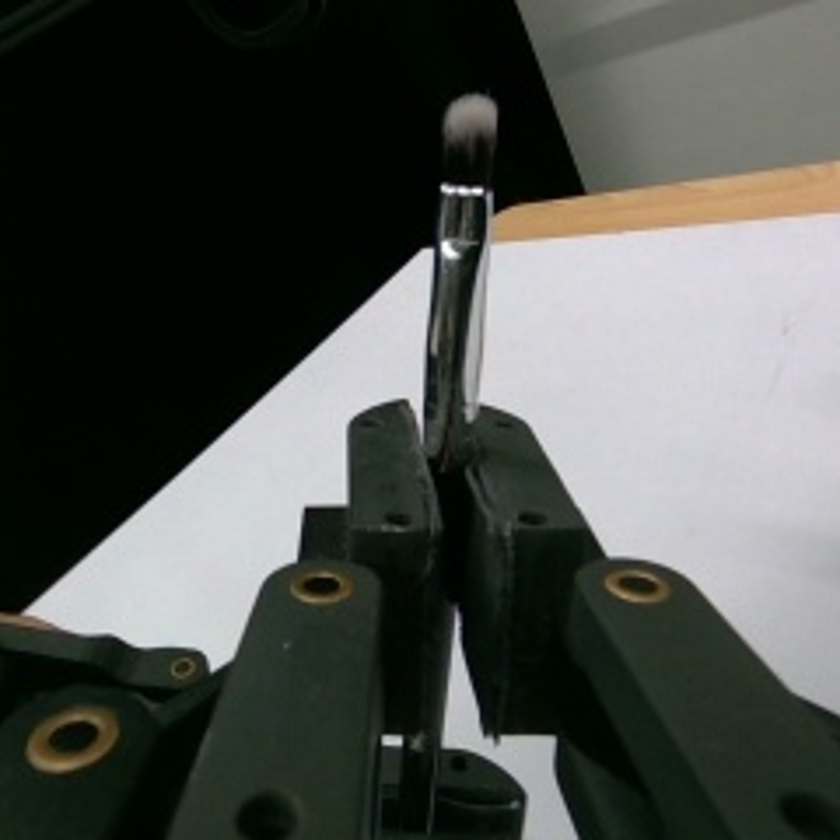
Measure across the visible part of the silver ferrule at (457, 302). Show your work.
Real size ≈ 3.4 cm
Edge pixels: (446, 467), (466, 187)
Size in the image = √((466 - 446)² + (467 - 187)²) = 281 px
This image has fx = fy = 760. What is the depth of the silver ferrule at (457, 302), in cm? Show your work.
Distance from the camera = focal length · real size / size in the image = 760 · 3.4 / 281 = 9.2 cm
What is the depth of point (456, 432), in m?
0.094
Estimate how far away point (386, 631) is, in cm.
7.9
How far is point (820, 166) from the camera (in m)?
0.474
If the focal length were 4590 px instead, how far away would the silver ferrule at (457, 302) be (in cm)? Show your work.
Distance from the camera = focal length · real size / size in the image = 4590 · 3.4 / 281 = 55.5 cm
